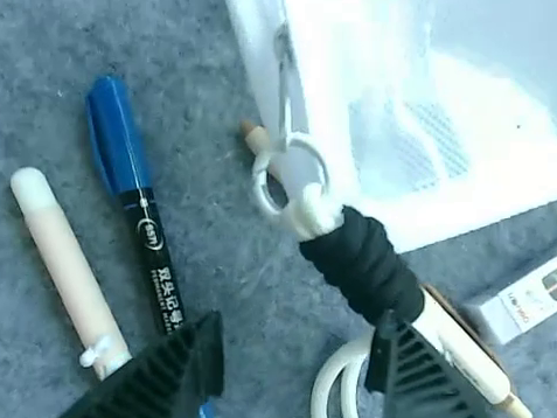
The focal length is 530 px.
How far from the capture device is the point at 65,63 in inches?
7.24

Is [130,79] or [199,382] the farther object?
[130,79]

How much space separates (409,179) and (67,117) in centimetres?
12.1

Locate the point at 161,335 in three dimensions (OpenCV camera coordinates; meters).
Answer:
(-0.039, 0.042, 0.171)

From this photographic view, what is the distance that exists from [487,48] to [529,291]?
9.0cm

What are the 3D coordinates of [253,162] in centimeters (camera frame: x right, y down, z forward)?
(-0.9, -1.6, 18.6)

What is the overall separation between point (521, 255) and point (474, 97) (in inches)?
2.36

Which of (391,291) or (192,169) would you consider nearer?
(391,291)

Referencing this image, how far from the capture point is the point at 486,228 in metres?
0.194

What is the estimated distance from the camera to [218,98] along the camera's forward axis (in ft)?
0.618

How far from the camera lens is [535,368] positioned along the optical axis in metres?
0.191

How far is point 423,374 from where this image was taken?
0.338 feet

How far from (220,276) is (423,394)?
0.097 metres

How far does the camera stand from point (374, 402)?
0.183 metres

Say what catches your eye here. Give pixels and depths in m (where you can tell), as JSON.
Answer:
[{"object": "metal ring", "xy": [286, 171]}, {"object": "wooden pencil", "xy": [465, 350], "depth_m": 0.179}, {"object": "black cord knot", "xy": [366, 266]}]

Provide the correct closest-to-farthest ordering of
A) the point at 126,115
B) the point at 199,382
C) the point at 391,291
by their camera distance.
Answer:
1. the point at 199,382
2. the point at 391,291
3. the point at 126,115

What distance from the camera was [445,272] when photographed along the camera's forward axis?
0.626ft

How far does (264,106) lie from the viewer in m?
0.188
